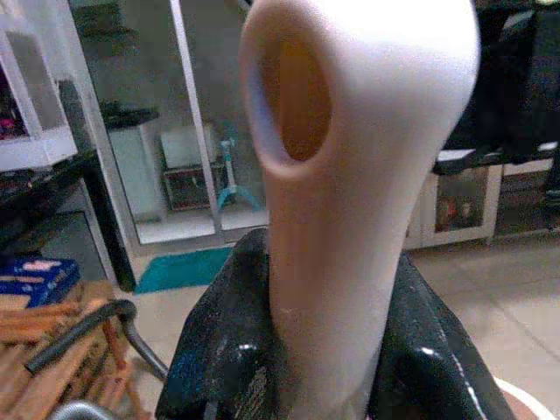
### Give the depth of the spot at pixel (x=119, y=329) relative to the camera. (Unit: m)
~0.915 m

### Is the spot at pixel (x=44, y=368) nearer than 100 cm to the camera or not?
Yes

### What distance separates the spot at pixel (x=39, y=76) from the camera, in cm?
~109.2 cm

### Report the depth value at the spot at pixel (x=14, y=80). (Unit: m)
~1.009 m

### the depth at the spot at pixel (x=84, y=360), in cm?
~77.2 cm

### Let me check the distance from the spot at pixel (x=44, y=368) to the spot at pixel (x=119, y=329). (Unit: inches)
~10.2 in

